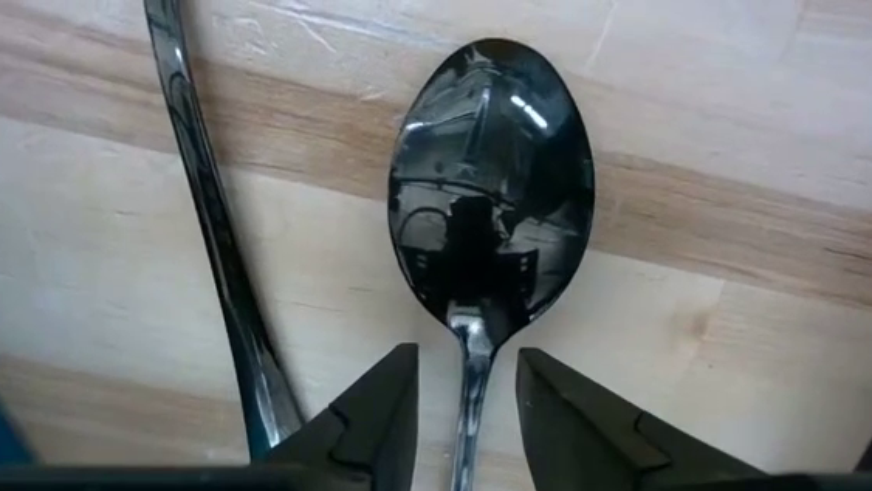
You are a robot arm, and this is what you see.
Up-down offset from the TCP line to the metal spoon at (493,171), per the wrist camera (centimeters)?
4.2 up
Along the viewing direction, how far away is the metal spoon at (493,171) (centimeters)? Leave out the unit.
9.3
